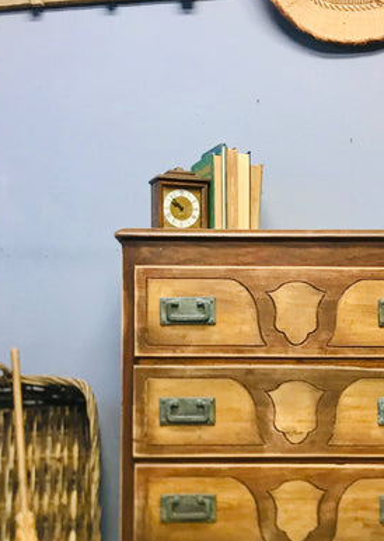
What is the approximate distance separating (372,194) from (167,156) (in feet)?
1.87

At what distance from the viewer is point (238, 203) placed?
6.46 feet

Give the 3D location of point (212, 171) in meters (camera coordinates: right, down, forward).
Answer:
(0.05, -0.23, 1.96)

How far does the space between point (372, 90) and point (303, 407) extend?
0.97 metres

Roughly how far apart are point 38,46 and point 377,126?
96cm

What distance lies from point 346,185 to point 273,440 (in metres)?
0.82

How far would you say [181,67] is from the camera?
7.44 feet

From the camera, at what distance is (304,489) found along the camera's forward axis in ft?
5.71

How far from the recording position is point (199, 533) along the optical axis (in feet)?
5.69

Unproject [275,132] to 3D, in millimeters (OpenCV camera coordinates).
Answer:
(228, -377, 2255)

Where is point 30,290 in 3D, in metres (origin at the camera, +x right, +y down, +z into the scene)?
(-0.44, 0.06, 2.25)

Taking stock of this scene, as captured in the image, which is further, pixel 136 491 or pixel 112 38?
pixel 112 38

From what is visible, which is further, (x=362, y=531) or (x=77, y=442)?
(x=77, y=442)

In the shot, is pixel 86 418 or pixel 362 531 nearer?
pixel 362 531

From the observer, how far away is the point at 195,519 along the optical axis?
1733 mm

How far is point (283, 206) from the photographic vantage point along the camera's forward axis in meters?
2.25

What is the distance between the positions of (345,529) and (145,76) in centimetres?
129

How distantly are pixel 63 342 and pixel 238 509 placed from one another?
74 centimetres

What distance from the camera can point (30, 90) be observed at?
89.5 inches

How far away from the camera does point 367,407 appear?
1.76m

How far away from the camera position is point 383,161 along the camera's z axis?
2.25 m
